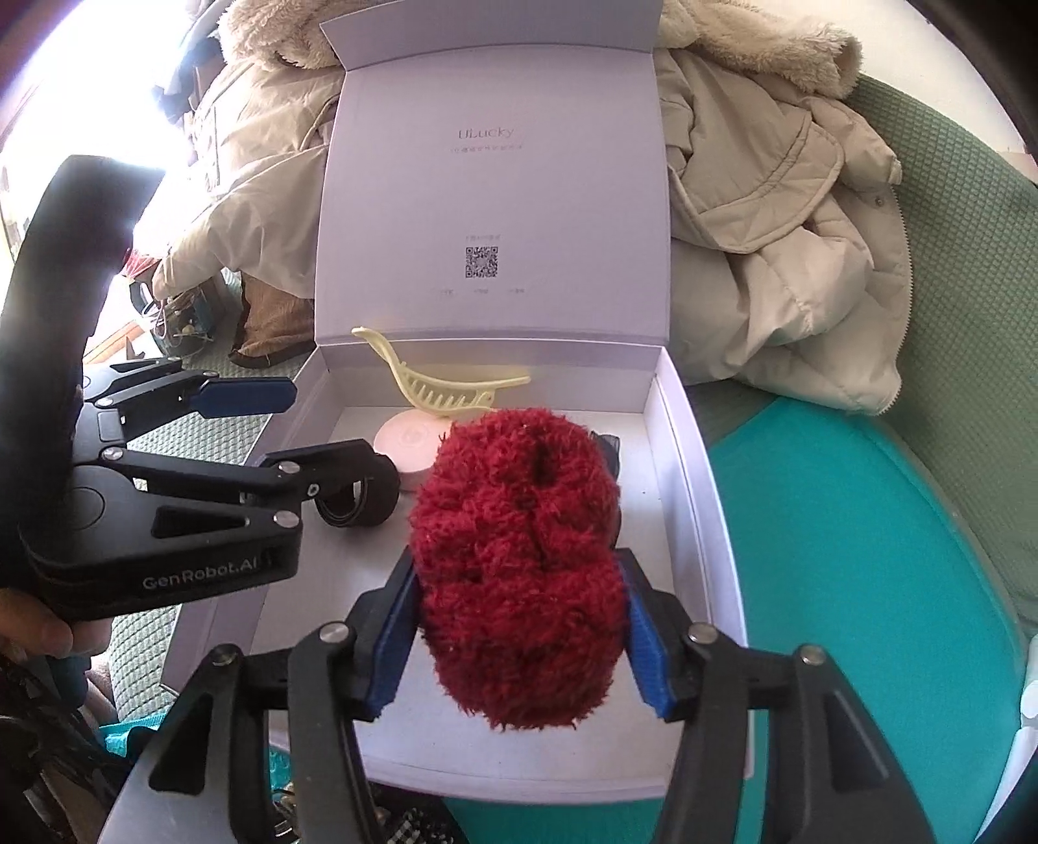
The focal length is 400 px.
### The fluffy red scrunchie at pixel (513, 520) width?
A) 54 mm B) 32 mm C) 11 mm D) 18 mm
A)

